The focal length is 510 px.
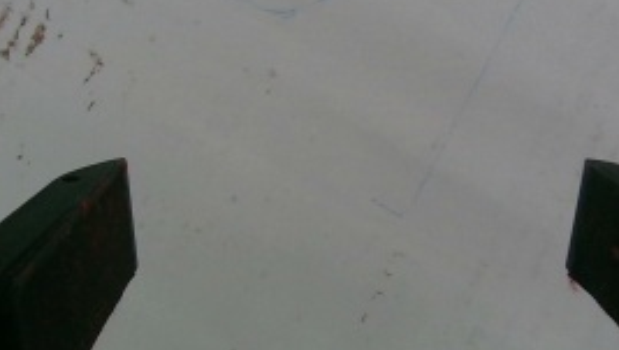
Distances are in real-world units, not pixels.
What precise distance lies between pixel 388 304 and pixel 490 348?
0.04 m

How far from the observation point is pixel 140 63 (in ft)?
0.76

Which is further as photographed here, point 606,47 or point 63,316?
point 606,47

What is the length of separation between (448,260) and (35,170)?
190 mm

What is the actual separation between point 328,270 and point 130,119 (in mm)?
112

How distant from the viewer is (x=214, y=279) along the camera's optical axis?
8.69 inches

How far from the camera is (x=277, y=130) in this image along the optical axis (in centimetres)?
22.2

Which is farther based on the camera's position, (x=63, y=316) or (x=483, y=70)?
(x=483, y=70)

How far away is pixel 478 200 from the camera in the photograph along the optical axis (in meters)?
0.21

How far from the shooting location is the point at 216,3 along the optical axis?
229 mm

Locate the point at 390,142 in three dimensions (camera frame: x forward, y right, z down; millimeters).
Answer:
(217, 35, -14)

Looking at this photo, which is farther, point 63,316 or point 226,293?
point 226,293

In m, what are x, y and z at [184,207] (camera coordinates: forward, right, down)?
(0.224, -0.056, 0.014)

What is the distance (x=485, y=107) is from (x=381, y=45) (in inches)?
2.06

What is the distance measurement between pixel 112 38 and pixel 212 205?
9.3cm

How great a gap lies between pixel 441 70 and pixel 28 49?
19.3 cm

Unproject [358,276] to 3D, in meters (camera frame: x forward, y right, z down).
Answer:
(0.215, 0.020, 0.043)

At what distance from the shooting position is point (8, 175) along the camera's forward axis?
233mm

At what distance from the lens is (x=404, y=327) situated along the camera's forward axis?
8.32 inches

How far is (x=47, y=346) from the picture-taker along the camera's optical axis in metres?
0.07

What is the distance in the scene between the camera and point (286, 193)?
0.722 feet
